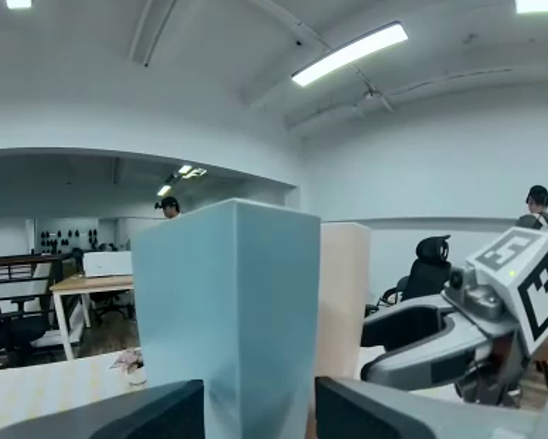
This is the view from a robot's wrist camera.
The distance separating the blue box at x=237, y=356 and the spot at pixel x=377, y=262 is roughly 318 cm.
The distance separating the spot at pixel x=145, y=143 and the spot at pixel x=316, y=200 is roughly 261 cm.
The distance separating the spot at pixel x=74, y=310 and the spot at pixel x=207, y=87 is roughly 365 cm.
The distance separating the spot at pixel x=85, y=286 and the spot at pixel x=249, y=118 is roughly 304 cm.
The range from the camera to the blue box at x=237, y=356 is 7 cm.
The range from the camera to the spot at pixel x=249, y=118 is 324 cm.
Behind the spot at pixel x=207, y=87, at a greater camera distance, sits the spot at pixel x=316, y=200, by 81 cm.
